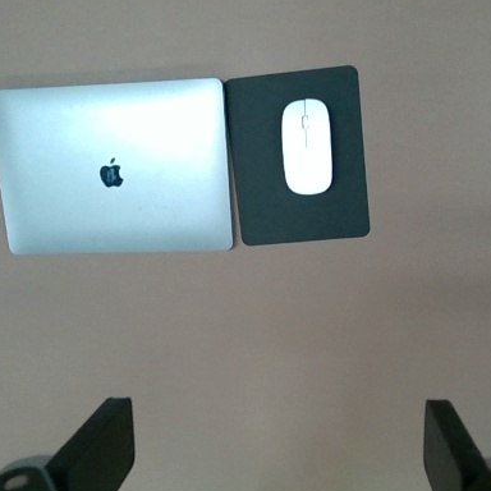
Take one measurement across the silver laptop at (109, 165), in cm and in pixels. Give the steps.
Real size ≈ 20.8 cm
Edge pixels: (105, 85), (115, 251)
Size in pixels = √((115 - 105)² + (251 - 85)²) = 166 px
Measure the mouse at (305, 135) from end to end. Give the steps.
Real size ≈ 11.4 cm
Edge pixels: (304, 99), (309, 194)
Size in pixels = √((309 - 304)² + (194 - 99)²) = 95 px
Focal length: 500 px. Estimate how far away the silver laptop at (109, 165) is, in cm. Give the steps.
Depth = focal length · real size / size in pixels = 500 · 20.8 / 166 = 62.7 cm
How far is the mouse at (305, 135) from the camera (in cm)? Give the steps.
Depth = focal length · real size / size in pixels = 500 · 11.4 / 95 = 60.0 cm
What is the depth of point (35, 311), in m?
0.67
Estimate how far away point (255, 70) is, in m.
0.60
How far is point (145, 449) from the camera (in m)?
0.70
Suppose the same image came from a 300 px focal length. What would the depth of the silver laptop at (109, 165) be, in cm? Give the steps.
Depth = focal length · real size / size in pixels = 300 · 20.8 / 166 = 37.6 cm
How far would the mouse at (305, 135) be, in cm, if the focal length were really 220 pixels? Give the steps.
Depth = focal length · real size / size in pixels = 220 · 11.4 / 95 = 26.4 cm
